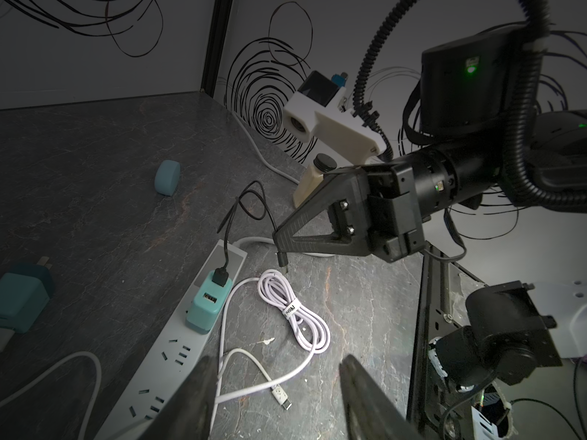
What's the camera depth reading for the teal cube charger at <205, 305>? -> 21.6cm.
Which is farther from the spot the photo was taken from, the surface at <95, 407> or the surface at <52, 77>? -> The surface at <52, 77>.
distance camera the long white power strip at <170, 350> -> 22.0cm.
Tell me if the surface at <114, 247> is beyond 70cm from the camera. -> No.
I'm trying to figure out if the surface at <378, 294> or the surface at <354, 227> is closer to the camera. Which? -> The surface at <354, 227>.
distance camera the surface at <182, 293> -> 29.1cm.
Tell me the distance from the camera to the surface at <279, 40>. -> 60.3cm.
